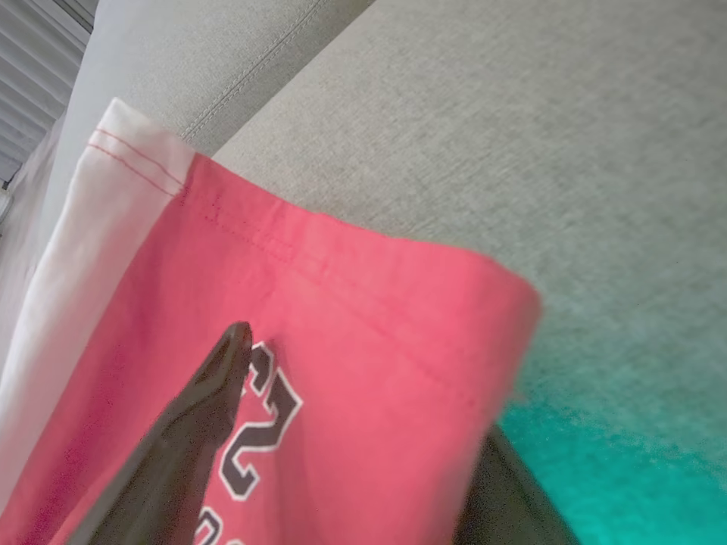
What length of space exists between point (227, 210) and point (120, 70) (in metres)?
0.503

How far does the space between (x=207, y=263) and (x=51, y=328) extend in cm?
5.1

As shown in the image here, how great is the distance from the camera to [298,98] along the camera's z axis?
179 mm

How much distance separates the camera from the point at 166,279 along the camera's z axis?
11.8 cm

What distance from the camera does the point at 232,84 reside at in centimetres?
35.2

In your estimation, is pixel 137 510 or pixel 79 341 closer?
pixel 137 510

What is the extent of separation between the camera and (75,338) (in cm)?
10.5

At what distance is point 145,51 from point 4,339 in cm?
165.8

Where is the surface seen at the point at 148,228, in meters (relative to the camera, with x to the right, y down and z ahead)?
(-0.070, -0.015, 0.116)

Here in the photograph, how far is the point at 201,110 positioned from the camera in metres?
0.360

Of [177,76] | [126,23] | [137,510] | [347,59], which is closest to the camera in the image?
[137,510]

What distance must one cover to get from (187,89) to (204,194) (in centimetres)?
31.6

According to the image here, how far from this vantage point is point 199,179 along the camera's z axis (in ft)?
0.391

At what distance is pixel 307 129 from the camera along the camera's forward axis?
0.161m

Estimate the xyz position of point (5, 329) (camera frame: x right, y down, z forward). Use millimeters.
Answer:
(-1546, 240, 1404)

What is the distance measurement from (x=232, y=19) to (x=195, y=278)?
1.177 ft

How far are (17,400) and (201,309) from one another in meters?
0.062

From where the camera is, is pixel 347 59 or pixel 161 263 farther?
pixel 347 59

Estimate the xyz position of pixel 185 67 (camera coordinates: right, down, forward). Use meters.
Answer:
(-0.181, -0.208, 0.373)

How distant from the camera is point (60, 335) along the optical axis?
0.103 meters

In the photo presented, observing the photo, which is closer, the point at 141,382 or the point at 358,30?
the point at 141,382

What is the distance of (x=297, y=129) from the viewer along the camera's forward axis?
166 mm

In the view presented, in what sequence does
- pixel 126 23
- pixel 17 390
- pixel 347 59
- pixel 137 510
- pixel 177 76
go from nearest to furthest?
pixel 137 510 → pixel 17 390 → pixel 347 59 → pixel 177 76 → pixel 126 23
